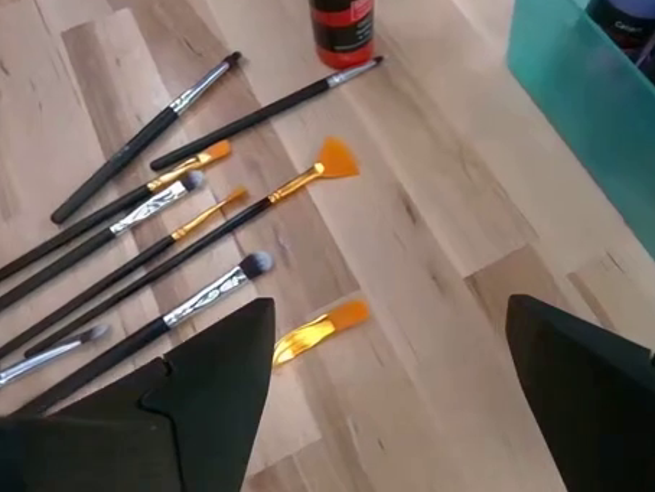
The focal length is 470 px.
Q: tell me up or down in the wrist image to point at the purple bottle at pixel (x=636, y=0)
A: up
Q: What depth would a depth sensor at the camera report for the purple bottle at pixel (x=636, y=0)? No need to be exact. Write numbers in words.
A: nineteen centimetres
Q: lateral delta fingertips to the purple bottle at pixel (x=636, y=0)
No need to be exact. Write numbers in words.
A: ten centimetres right
